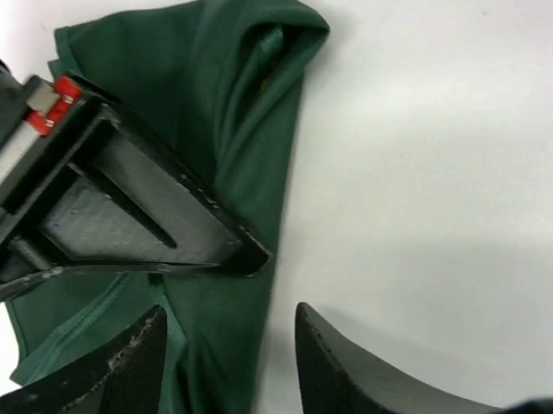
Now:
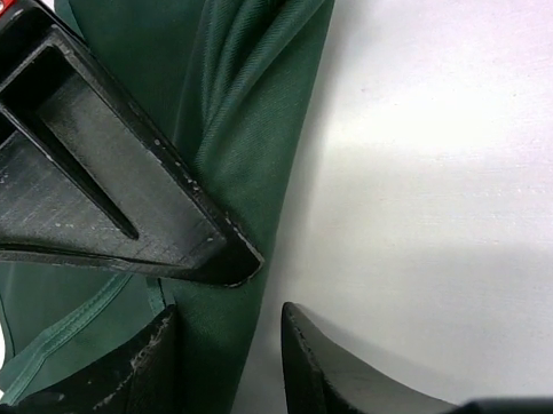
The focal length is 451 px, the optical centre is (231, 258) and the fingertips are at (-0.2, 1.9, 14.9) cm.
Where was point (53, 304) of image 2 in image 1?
[62, 308]
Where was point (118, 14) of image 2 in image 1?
[115, 57]
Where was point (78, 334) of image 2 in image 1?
[89, 328]
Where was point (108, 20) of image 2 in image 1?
[107, 62]
